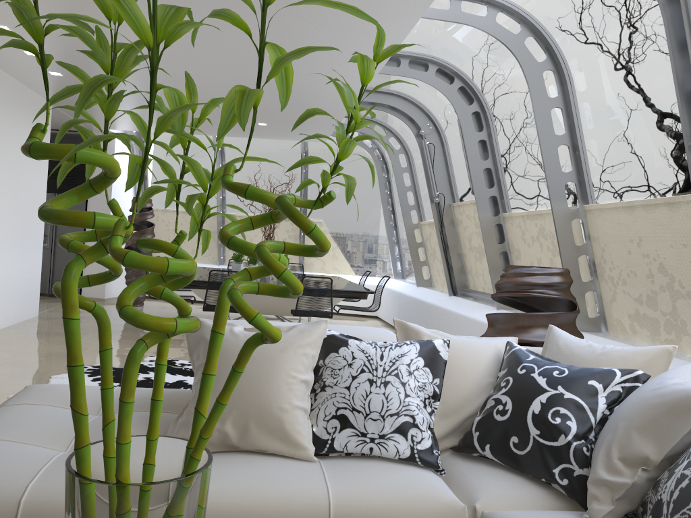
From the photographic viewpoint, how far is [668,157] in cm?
377

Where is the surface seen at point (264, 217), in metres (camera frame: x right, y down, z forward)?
(-0.13, -0.07, 0.95)

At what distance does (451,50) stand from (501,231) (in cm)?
192

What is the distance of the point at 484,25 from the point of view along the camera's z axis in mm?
4576

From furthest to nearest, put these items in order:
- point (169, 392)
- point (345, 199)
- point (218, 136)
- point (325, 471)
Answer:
point (345, 199)
point (169, 392)
point (325, 471)
point (218, 136)

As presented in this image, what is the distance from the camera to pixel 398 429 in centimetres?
221

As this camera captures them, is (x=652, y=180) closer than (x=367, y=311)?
Yes

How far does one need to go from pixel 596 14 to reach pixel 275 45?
150 inches

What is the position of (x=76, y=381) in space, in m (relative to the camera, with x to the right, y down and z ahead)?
(-0.36, 0.17, 0.81)

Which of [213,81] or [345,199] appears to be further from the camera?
[345,199]

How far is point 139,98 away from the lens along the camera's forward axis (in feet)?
24.4

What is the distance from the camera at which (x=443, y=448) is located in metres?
2.42

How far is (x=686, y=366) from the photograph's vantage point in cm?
213

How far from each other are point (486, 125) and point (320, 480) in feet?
16.3

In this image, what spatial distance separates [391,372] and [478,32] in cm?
386

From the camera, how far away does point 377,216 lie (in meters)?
11.1

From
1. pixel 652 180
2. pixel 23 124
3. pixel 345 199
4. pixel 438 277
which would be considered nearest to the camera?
pixel 652 180

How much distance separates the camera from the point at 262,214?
0.95 meters

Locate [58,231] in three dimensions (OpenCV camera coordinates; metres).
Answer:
(-4.96, -0.47, 10.34)

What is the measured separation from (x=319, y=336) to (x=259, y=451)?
50cm

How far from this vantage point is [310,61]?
5.36m

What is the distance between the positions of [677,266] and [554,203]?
3.71 ft

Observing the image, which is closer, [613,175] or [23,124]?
[613,175]
